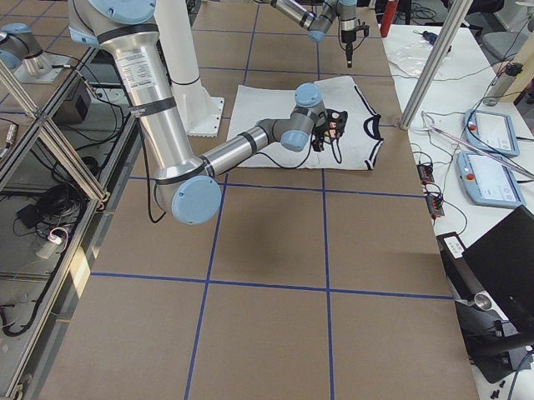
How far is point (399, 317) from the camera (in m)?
0.957
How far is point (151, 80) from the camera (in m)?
0.604
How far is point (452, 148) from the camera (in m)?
1.511
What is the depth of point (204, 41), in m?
1.880
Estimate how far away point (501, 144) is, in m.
1.500
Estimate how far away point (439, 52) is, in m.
1.124
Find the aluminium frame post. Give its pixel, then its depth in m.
(453, 17), 1.028 m
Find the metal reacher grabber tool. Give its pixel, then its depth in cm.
(428, 122), 162.1 cm
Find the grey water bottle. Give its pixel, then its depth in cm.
(505, 75), 161.9 cm
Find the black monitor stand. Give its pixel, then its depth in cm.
(495, 346), 90.7 cm
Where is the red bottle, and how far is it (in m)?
(389, 13), 1.998 m
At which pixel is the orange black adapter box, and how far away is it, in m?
(425, 171), 1.384 m
